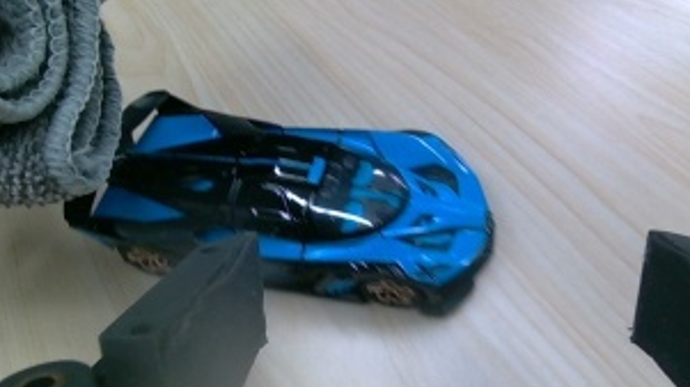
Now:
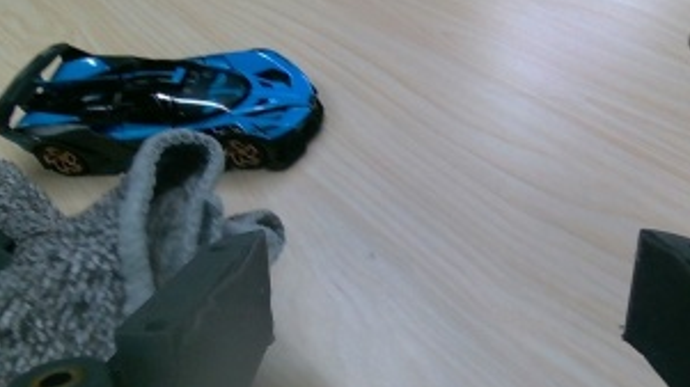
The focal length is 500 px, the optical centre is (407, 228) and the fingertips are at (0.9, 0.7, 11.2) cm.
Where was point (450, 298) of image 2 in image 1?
out of view
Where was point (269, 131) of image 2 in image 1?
[437, 273]
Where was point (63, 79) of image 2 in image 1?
[159, 144]
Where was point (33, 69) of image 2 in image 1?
[124, 127]
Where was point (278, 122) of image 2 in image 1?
[447, 257]
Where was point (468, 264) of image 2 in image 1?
out of view
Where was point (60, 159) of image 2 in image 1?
[148, 258]
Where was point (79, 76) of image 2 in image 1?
[179, 143]
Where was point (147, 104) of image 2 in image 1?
[272, 206]
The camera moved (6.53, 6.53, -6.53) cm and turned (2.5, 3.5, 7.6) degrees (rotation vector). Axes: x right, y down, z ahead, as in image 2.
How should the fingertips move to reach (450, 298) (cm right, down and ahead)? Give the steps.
In image 1: out of view, so can't triangulate
Depth by eye ≈ 19.2 cm
Right of the camera = (x - centre x) * depth / focal length = (450 - 407) * 19.2 / 500 = 1.7 cm
Down from the camera = (y - centre y) * depth / focal length = (298 - 228) * 19.2 / 500 = 2.7 cm
From the fingertips = (right, down, depth) - fingertips = (1.7, 2.7, 19.2) - (0.9, 0.7, 11.2) = (0.8, 2.0, 8.0) cm
Would closing now pinch that exact spot? no
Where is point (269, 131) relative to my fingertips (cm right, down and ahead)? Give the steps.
In image 1: (437, 273)
Lens distortion: small
With the camera's turn undone = (437, 273) rotated by (-2.5, -3.5, -7.6) degrees = (414, 293)
Disparity in y = 293 - 131 = 162 px
Pixels from centre = 293 - 228 = 65 px
Depth = (focal length * move down - pixels from centre * move ahead) / disparity = (500 * 6.53 - 65 * (-6.53)) / 162 = (3265 - (-424.45)) / 162 = 3689.45 / 162 = 22.8 cm
Right of the camera = (x - centre x) * depth / focal length = (269 - 407) * 22.8 / 500 = -6.3 cm
Down from the camera = (y - centre y) * depth / focal length = (131 - 228) * 22.8 / 500 = -4.4 cm
From the fingertips = (right, down, depth) - fingertips = (-6.3, -4.4, 22.8) - (0.9, 0.7, 11.2) = (-7.2, -5.1, 11.6) cm
Would closing now pinch that exact spot? no
